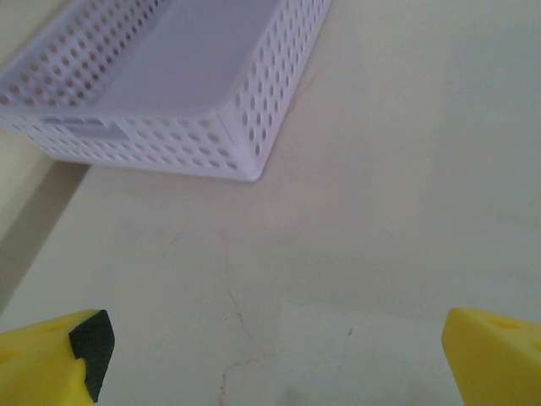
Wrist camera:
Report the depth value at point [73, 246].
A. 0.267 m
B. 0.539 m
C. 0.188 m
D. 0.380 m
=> A.
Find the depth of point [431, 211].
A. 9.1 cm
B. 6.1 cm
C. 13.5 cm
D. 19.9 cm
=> D.
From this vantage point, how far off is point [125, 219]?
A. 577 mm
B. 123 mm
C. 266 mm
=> C.
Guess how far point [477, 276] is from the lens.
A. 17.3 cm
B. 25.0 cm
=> A.
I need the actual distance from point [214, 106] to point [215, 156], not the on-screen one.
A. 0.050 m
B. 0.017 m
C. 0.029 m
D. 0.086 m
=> A.
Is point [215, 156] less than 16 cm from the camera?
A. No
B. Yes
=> A.
